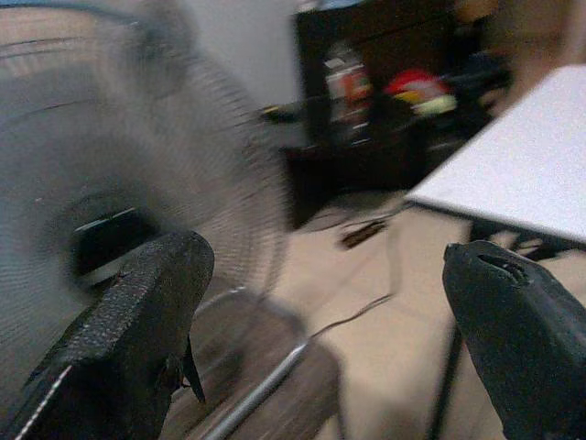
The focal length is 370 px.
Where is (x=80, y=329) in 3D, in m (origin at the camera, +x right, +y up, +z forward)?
(-0.034, -0.018, 0.059)

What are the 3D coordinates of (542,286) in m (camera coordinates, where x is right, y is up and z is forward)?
(0.046, -0.012, 0.069)

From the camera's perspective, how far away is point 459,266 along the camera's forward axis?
91 mm

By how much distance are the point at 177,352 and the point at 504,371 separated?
0.066m

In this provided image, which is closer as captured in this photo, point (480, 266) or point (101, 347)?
point (101, 347)

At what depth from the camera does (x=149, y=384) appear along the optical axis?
0.218 ft

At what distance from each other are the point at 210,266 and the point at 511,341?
2.89 inches

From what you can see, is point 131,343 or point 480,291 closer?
point 131,343

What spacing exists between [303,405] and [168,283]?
1.824ft

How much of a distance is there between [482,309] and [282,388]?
0.550 m

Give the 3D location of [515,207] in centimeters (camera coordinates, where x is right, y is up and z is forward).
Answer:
(24.3, 1.3, 40.8)

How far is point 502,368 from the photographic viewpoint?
74mm

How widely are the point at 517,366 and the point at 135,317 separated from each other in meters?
0.069

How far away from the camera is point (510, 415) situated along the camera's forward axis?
0.072 metres

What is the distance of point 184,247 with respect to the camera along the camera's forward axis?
8.4cm

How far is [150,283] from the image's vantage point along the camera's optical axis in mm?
69

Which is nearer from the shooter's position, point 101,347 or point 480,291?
point 101,347

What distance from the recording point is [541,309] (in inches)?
2.60

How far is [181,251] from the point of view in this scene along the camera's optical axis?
8.3 cm

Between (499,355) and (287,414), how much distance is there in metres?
0.544

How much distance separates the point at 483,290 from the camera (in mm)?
80
